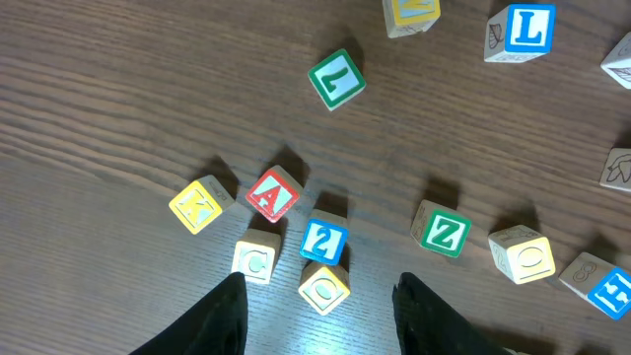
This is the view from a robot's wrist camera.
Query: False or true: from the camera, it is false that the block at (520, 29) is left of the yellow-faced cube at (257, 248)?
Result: true
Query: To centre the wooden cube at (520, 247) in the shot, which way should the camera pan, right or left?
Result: right
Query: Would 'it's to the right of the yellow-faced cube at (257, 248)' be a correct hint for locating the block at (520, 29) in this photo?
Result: yes
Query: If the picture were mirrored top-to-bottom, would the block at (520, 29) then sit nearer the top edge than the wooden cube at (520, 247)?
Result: no
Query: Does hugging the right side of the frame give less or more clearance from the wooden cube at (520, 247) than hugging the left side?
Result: less
